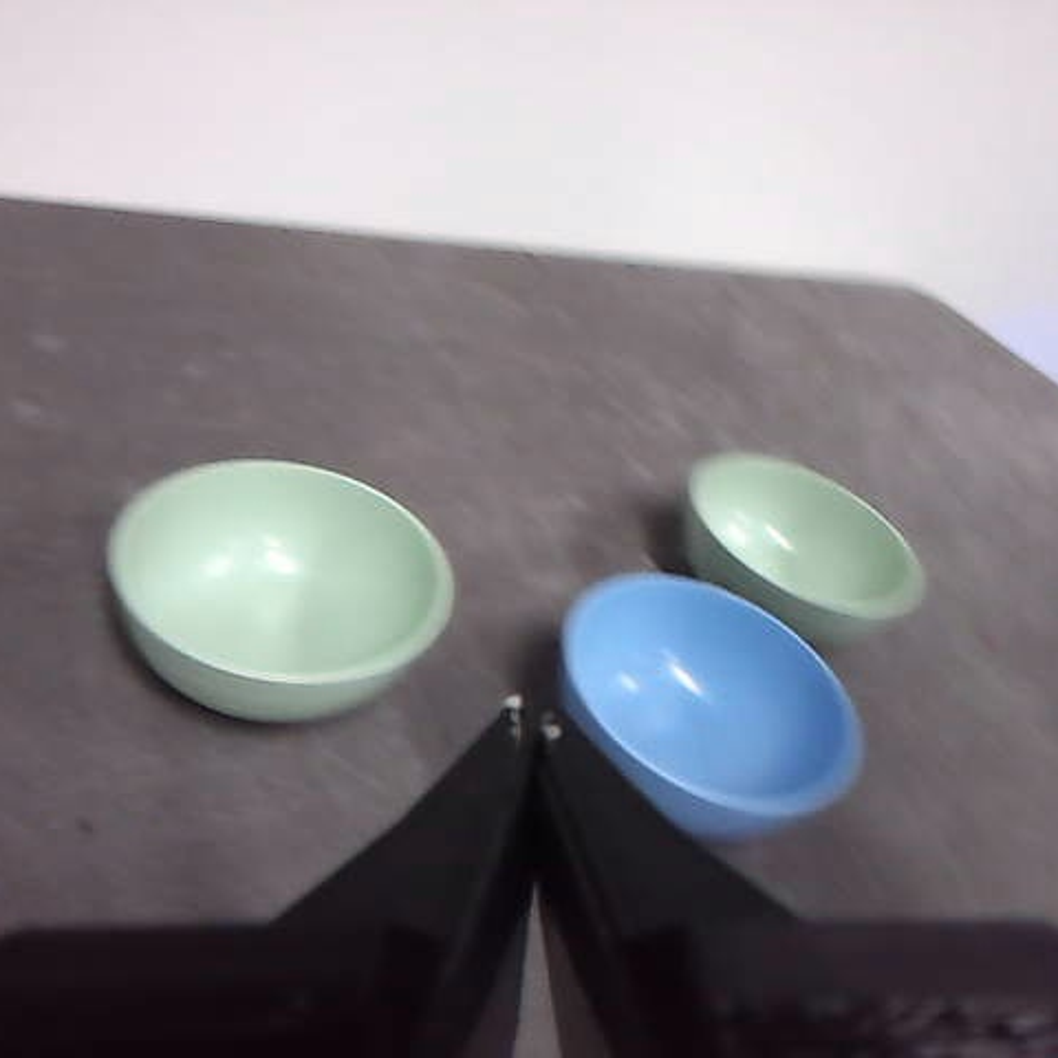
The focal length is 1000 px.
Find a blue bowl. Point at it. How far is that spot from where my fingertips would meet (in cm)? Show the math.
Where the fingertips would meet: pixel (531, 732), depth ≈ 13.3 cm
Blue bowl: pixel (708, 702), depth ≈ 49.5 cm
Forward = object depth − fingertip depth = 49.5 − 13.3 = 36.2 cm
Right of the fingertips ≈ 8.7 cm
Down from the fingertips ≈ 5.8 cm
Straight-line distance = √(forward² + right² + down²) = √(36.2² + 8.7² + 5.8²) = 37.7 cm
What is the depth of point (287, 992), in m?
0.053
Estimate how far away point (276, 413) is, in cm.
59.9
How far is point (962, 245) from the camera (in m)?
1.145
